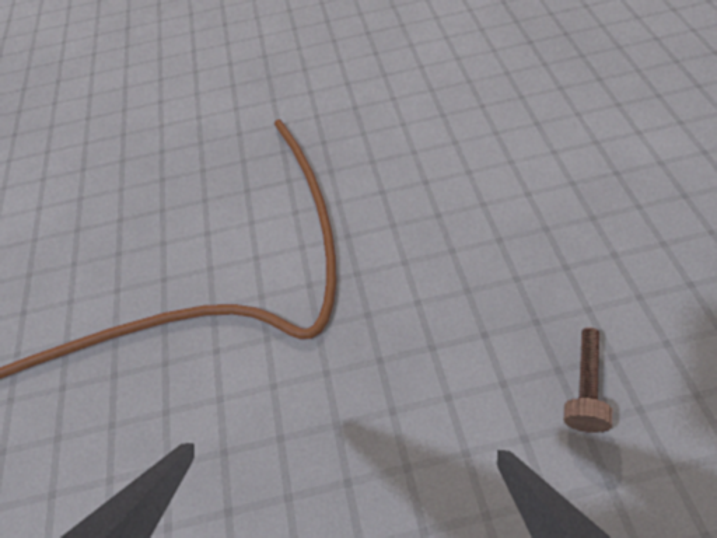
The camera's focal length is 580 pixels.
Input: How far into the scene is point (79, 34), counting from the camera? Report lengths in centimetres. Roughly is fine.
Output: 35
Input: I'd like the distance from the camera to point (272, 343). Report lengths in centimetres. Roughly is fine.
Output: 22
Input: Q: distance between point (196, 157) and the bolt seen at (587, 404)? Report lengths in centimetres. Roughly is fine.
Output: 20
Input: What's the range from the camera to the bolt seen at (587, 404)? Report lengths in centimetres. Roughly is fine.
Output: 18
